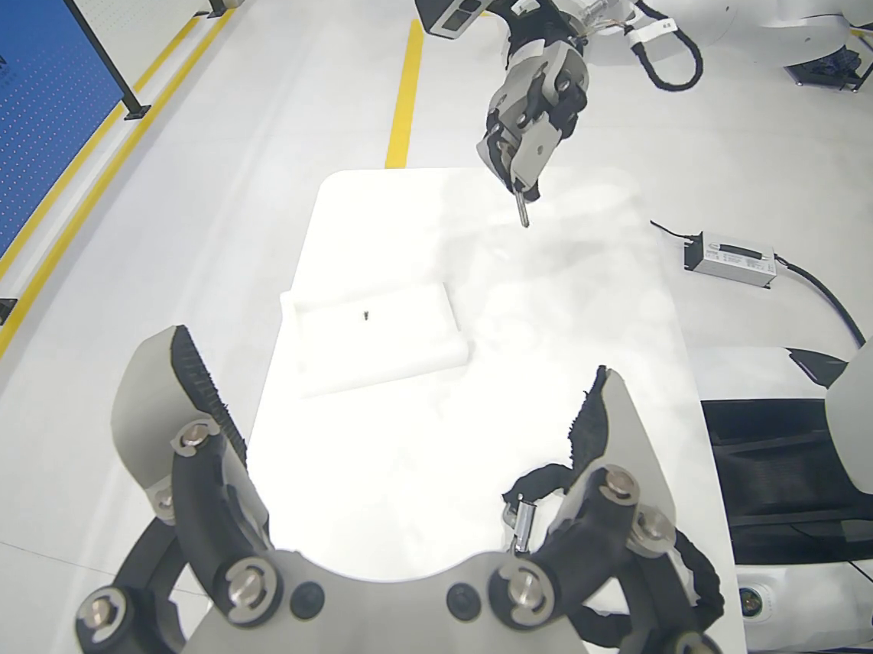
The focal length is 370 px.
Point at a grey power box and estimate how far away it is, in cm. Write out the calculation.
Position in the image: (749, 262)
Opposite edges: (684, 247), (775, 268)
Size in pixels = √((775 − 684)² + (268 − 247)²) = 93 px
True size ≈ 29.3 cm
Depth = focal length × true size / size in pixels = 370 × 29.3 / 93 = 116.6 cm
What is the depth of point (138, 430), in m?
0.09
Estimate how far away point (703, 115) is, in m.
1.66
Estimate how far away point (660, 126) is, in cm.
166.6
